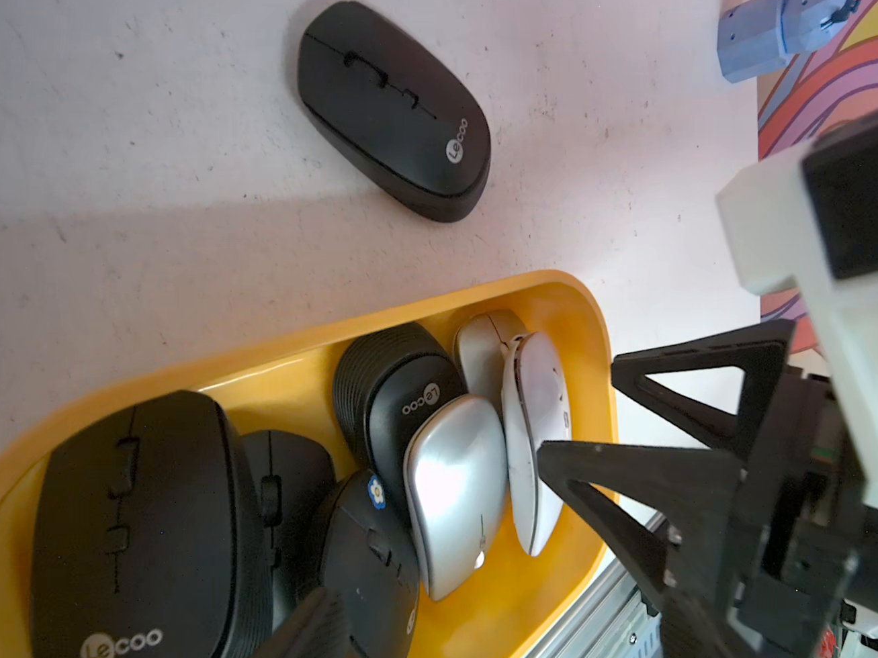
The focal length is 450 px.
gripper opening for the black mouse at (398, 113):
2.3 in
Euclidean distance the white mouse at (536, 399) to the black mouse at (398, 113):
5.3 in
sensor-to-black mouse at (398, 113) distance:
7.5 in
